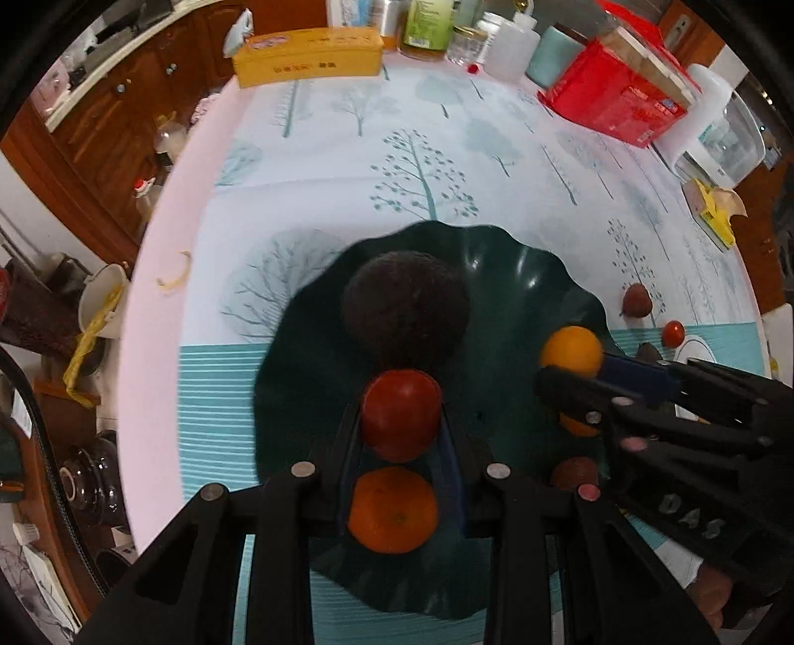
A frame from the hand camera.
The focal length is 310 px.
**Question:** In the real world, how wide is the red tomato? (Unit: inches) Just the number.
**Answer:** 1

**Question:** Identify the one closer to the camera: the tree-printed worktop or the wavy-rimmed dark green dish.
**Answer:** wavy-rimmed dark green dish

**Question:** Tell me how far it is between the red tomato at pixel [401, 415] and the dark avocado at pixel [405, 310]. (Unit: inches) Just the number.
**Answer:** 2

